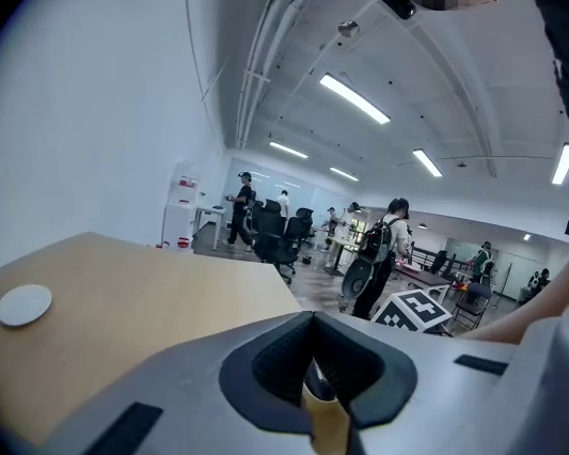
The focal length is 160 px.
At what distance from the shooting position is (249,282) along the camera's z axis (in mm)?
591

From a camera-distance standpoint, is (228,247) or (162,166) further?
(228,247)

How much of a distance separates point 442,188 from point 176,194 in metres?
5.554

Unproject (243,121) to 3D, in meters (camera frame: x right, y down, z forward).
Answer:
(-0.880, -2.178, 2.997)

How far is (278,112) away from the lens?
3.730 meters

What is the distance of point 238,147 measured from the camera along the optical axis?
14.419 feet

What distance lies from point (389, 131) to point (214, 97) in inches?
137.33

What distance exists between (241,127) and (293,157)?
187.9 centimetres

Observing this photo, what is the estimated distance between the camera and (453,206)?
279.3cm

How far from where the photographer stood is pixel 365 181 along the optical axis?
15.598 feet

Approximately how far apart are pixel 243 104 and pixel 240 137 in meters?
1.484

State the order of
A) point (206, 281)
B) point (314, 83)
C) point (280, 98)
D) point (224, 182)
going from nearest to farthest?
point (206, 281) < point (314, 83) < point (280, 98) < point (224, 182)

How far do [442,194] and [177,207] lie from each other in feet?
18.049

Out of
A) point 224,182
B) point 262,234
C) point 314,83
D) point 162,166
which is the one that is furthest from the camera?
point 224,182

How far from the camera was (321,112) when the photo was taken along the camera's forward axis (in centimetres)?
319.8

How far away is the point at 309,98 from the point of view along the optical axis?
9.417 feet

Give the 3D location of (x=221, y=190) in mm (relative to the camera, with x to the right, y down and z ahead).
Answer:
(-1837, -1067, 4566)

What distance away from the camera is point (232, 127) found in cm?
388.6

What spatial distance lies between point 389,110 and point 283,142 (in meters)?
2.955

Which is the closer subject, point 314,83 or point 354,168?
point 314,83

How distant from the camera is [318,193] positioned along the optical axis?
192.08 inches

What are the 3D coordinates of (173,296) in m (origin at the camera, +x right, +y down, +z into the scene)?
(-0.314, 0.187, 0.392)

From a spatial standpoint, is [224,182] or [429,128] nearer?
[429,128]
